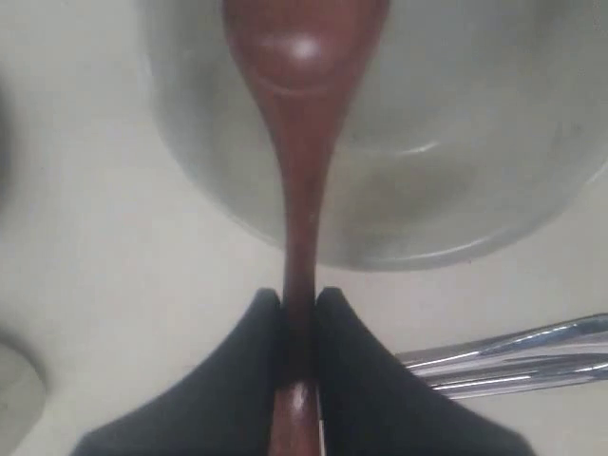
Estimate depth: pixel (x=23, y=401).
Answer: 24.0 centimeters
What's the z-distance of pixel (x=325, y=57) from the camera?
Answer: 12.7 centimeters
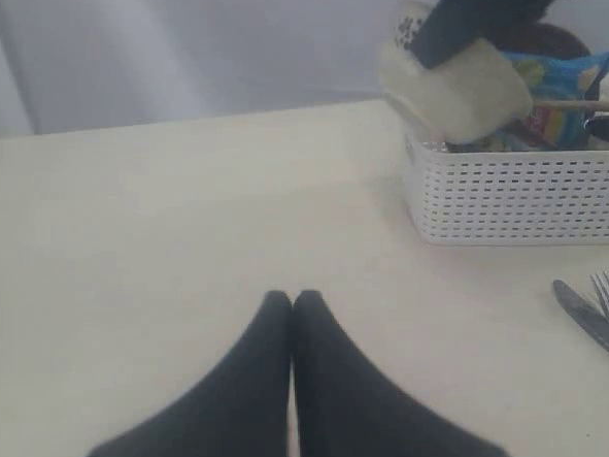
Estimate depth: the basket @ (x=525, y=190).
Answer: 40.9 centimeters
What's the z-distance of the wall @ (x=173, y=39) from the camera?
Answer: 63.6 centimeters
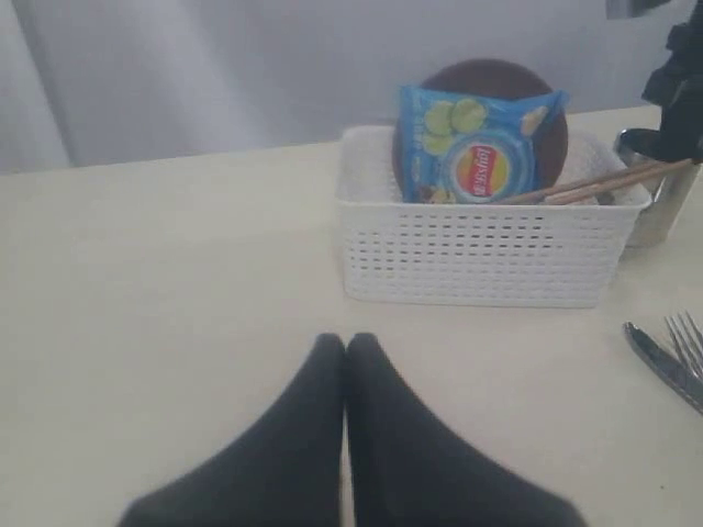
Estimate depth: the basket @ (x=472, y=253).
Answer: 38.3 centimeters
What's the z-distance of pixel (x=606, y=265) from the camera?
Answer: 38.7 centimeters
